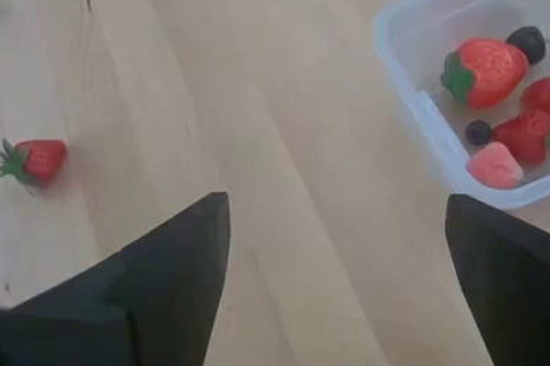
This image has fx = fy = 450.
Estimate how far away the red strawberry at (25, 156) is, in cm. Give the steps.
Real size ≈ 3.0 cm
Edge pixels: (25, 184), (26, 140)
Apparent size = √((26 - 25)² + (184 - 140)²) = 44 px
Distance = focal length × real size / apparent size = 450 × 3.0 / 44 = 30.7 cm
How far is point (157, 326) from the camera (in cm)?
6.4
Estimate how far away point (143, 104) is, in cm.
34.0
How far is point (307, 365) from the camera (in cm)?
26.0
